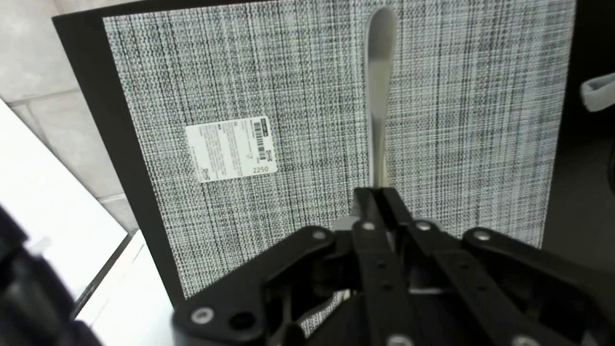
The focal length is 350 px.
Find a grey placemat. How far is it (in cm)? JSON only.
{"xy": [236, 61], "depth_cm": 24.4}
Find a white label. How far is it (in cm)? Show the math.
Pixel: (231, 144)
Edge pixels: (191, 154), (272, 143)
Size in the image = √((272 - 191)² + (154 - 143)²) = 82 px
True size ≈ 6.1 cm
Distance from the camera = focal length × true size / size in the image = 350 × 6.1 / 82 = 26.0 cm
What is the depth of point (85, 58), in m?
0.234
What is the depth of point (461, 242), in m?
0.119
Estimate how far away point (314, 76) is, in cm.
25.3
